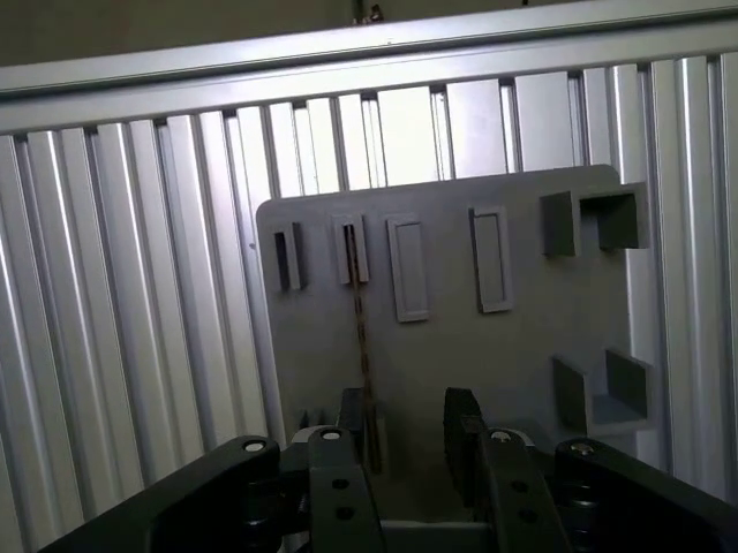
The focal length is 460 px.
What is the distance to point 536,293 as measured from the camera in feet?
0.853

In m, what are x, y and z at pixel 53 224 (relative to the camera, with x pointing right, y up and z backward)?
(-0.182, 0.033, -0.260)

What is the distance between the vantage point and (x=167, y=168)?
0.260m

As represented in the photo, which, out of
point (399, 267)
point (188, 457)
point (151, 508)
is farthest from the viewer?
point (188, 457)

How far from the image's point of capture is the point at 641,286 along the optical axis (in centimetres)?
26.7

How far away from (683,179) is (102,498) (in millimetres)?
396

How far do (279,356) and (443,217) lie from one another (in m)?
0.122

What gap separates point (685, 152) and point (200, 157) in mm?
280

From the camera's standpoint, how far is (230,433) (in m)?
0.272

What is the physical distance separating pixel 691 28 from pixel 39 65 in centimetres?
36.7

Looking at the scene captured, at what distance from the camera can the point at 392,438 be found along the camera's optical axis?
268 mm

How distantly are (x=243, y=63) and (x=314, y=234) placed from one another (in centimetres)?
10.4

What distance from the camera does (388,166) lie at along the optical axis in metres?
0.259

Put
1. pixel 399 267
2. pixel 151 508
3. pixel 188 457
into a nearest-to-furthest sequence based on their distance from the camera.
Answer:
pixel 151 508 → pixel 399 267 → pixel 188 457

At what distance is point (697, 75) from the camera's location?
10.13 inches

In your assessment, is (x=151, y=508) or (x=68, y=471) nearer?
(x=151, y=508)

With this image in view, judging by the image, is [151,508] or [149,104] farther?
[149,104]

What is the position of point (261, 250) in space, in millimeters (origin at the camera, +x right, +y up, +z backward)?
(-61, 17, -256)

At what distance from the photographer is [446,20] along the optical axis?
0.251 metres

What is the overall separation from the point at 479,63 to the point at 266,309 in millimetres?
185

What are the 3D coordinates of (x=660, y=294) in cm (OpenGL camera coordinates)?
(17.3, -0.8, -26.8)

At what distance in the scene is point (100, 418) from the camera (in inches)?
10.68

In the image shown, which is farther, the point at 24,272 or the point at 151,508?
the point at 24,272
